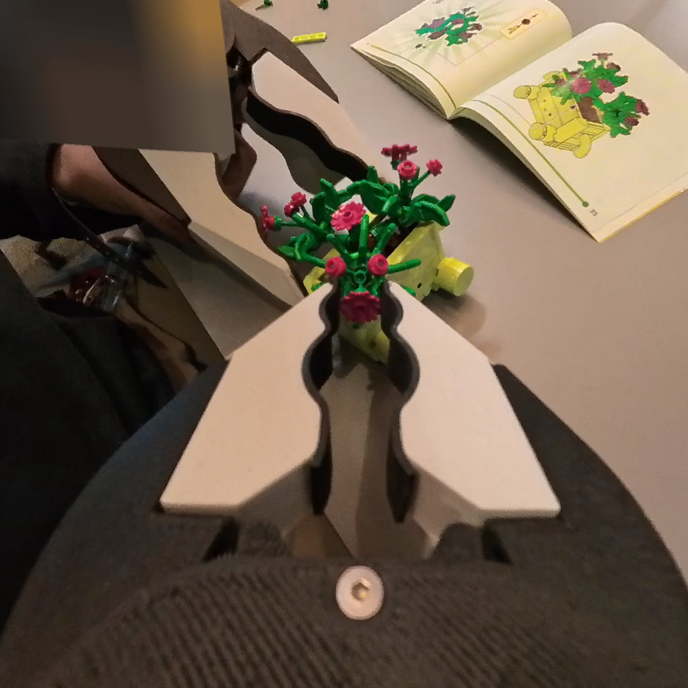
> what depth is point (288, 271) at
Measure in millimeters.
169 millimeters
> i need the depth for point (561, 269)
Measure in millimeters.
191 millimeters
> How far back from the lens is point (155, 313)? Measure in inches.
12 inches
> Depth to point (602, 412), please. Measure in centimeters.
16 centimeters
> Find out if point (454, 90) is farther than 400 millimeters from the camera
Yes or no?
no
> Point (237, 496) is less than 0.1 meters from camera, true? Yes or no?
yes
